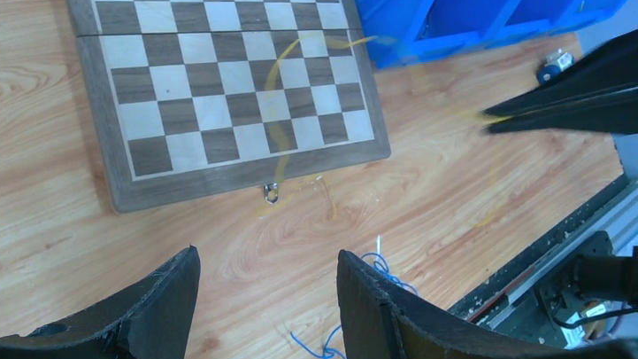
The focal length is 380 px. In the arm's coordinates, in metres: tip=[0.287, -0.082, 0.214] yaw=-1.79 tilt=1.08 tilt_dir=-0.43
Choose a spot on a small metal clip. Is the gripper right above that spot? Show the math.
Small metal clip: pixel (272, 187)
Going straight down, the gripper lands at: (180, 263)
Error right in the image ≈ 0.084 m
Error up in the image ≈ 0.074 m
Image right, in the arm's axes = (cos(yaw), sin(yaw)) = (cos(-1.79), sin(-1.79)) = (-0.217, -0.976)
Image up, in the arm's axes = (-sin(yaw), cos(yaw)) = (0.976, -0.217)
Move = error right × image right + error up × image up = 0.084 × (-0.217, -0.976) + 0.074 × (0.976, -0.217) = (0.054, -0.098) m
Target = tip + move = (0.287, -0.082) + (0.054, -0.098) = (0.341, -0.180) m
Distance to move = √(0.054² + (-0.098)²) = 0.112 m
Lined up (within 0.02 m)? 0.112 ≥ 0.02, so no
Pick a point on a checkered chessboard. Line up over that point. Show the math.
Checkered chessboard: pixel (198, 111)
Going straight down, the gripper lands at: (180, 263)
Error right in the image ≈ 0.006 m
Error up in the image ≈ 0.131 m
Image right, in the arm's axes = (cos(yaw), sin(yaw)) = (cos(-1.79), sin(-1.79)) = (-0.217, -0.976)
Image up, in the arm's axes = (-sin(yaw), cos(yaw)) = (0.976, -0.217)
Move = error right × image right + error up × image up = 0.006 × (-0.217, -0.976) + 0.131 × (0.976, -0.217) = (0.127, -0.034) m
Target = tip + move = (0.287, -0.082) + (0.127, -0.034) = (0.414, -0.116) m
Distance to move = √(0.127² + (-0.034)²) = 0.131 m
Lined up already (within 0.02 m)? 0.131 ≥ 0.02, so no
